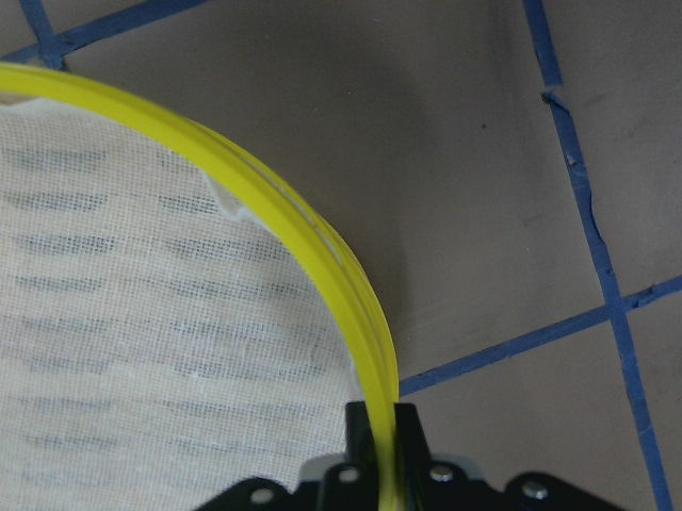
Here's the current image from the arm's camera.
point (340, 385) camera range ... 0.165m
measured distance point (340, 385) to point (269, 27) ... 0.185m
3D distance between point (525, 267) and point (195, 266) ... 0.194m
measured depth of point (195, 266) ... 0.164m
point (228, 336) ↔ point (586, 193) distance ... 0.216m
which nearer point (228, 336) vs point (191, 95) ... point (228, 336)
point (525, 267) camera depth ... 0.283m
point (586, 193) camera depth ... 0.278m
